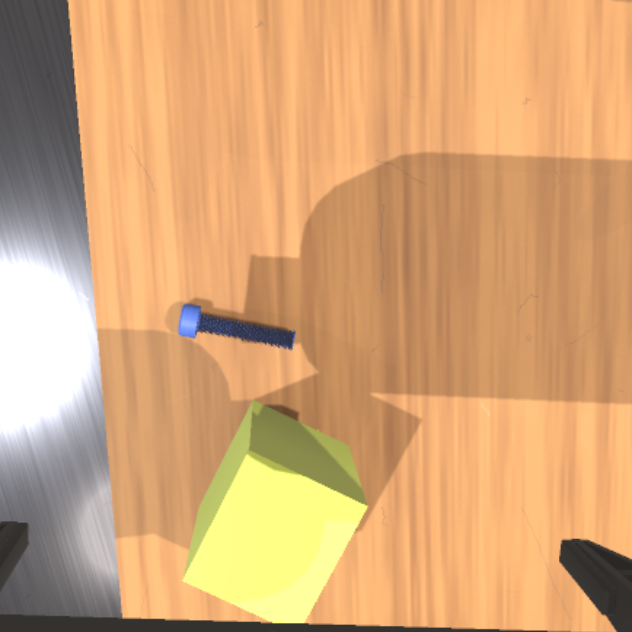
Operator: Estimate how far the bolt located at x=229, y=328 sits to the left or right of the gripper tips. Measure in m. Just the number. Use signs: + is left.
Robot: 0.014
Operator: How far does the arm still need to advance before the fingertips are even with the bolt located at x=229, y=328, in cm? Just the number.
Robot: 8.5
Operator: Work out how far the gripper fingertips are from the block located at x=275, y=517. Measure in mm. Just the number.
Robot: 48
